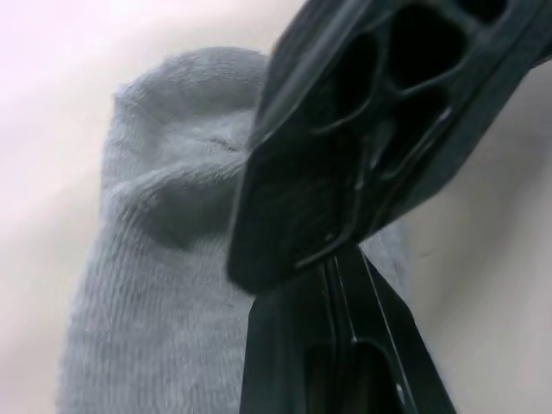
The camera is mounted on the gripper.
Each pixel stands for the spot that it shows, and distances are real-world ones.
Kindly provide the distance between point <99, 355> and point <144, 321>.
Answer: 11 mm
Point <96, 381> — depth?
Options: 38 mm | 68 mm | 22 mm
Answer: 68 mm
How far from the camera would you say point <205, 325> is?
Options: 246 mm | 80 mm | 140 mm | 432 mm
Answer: 80 mm
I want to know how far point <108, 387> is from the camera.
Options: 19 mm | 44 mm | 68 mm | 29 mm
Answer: 68 mm
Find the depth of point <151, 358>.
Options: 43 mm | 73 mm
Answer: 73 mm
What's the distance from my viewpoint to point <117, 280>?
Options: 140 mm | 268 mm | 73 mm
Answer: 73 mm
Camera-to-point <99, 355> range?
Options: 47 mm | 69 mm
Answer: 69 mm
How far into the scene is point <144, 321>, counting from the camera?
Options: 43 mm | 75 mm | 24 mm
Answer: 75 mm
